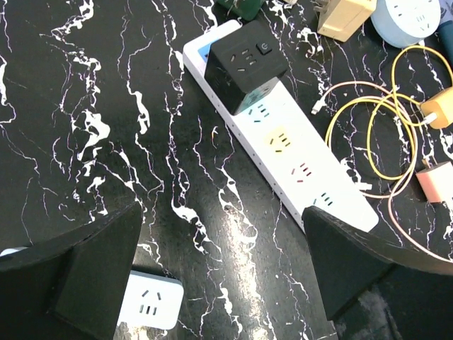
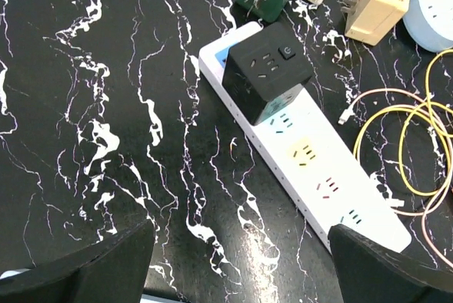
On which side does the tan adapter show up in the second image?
Right
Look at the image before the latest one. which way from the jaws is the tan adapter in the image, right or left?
Right
